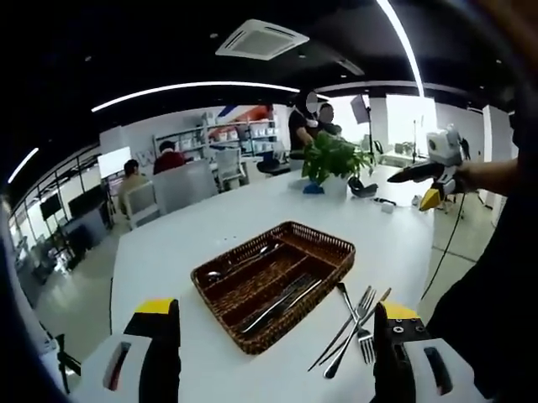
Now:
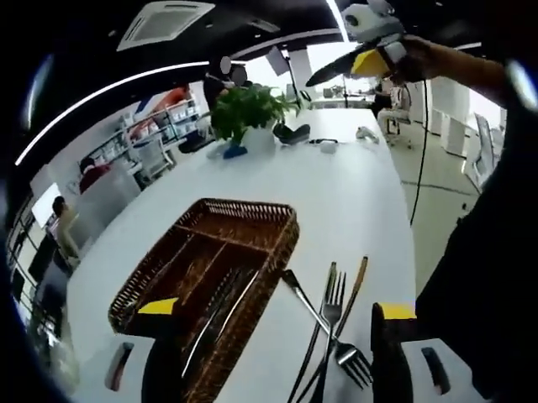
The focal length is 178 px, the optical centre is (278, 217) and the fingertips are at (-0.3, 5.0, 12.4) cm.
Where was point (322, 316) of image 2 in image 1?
[355, 312]
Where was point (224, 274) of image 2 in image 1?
[300, 274]
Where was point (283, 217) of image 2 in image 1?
[347, 251]
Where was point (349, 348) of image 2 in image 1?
[366, 333]
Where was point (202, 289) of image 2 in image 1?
[283, 279]
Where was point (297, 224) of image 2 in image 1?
[354, 257]
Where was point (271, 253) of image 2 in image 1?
[337, 269]
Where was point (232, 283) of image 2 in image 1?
[304, 281]
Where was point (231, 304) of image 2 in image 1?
[301, 292]
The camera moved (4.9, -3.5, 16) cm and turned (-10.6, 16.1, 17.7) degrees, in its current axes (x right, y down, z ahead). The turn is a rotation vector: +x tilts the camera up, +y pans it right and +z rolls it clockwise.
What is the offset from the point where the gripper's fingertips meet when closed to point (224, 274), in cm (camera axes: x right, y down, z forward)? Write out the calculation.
In image 1: (300, 274)
Lens distortion: too large to triangulate
Depth: about 26.1 cm
Right of the camera: about -8.5 cm
Down from the camera: about 9.0 cm
Offset = (right, down, depth) - fingertips = (-8.5, 9.0, 26.1) - (-0.3, 5.0, 12.4) = (-8.2, 4.0, 13.7) cm
Would the fingertips close on that exact spot? no
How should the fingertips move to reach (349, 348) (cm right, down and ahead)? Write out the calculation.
In image 1: (366, 333)
Lens distortion: too large to triangulate
Depth: about 14.5 cm
Right of the camera: about 7.8 cm
Down from the camera: about 14.6 cm
Offset = (right, down, depth) - fingertips = (7.8, 14.6, 14.5) - (-0.3, 5.0, 12.4) = (8.1, 9.6, 2.1) cm
Would the fingertips close on that exact spot? no
